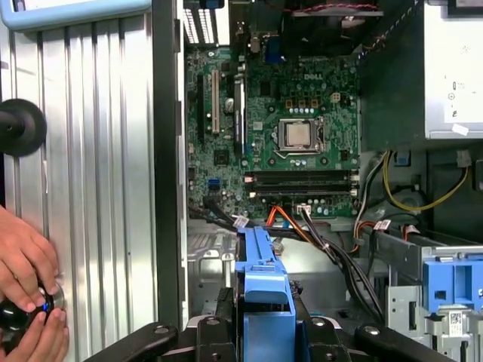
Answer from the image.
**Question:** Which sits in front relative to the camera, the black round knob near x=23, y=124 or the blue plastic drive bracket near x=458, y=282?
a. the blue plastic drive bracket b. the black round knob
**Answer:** a. the blue plastic drive bracket

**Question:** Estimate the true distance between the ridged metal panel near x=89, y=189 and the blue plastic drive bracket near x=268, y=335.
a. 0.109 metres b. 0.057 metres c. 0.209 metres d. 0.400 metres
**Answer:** d. 0.400 metres

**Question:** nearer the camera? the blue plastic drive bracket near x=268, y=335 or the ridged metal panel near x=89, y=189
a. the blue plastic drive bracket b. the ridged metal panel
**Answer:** a. the blue plastic drive bracket

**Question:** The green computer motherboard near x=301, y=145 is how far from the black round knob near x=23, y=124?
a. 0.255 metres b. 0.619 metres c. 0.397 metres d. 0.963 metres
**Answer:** c. 0.397 metres

